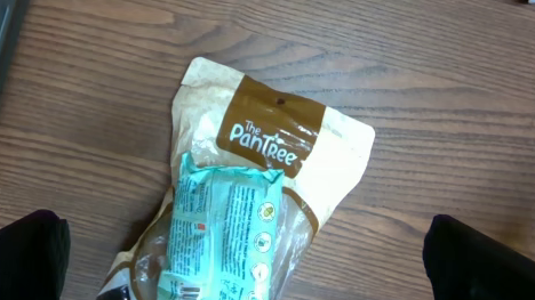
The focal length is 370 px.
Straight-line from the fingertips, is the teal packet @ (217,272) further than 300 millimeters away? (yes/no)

No

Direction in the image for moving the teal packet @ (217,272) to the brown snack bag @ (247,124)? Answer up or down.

up

